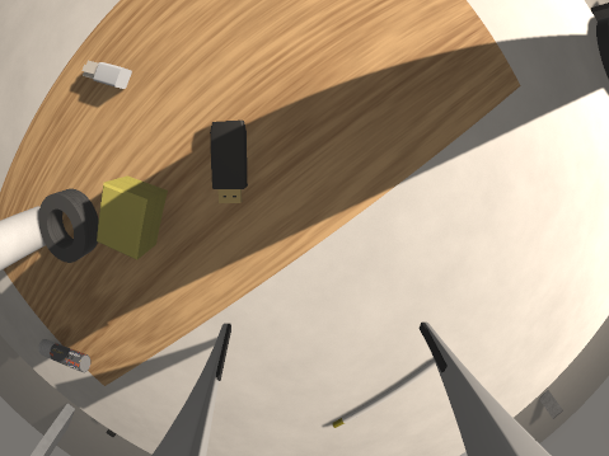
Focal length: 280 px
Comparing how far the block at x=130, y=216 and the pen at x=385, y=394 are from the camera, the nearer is the block.
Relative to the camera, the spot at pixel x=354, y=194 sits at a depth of 17.4 cm.
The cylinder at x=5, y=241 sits 12.0 cm from the camera.
